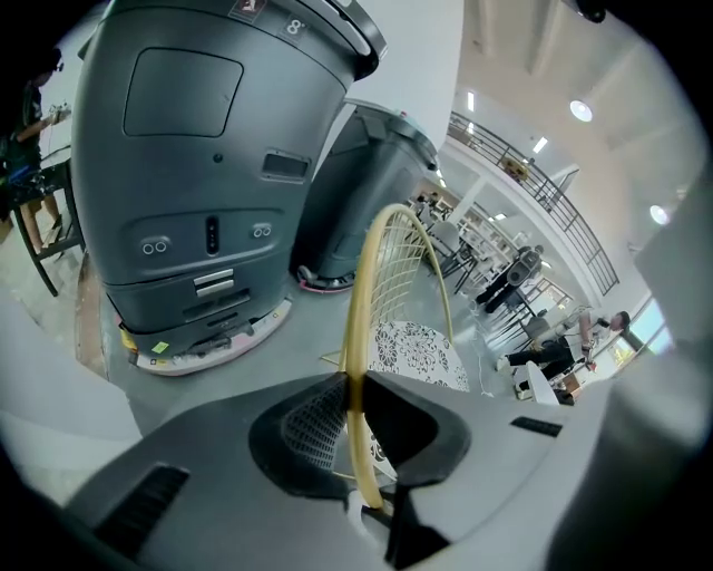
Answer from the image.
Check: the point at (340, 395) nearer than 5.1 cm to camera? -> no
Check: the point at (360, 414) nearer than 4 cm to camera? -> no
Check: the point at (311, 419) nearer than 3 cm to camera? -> no
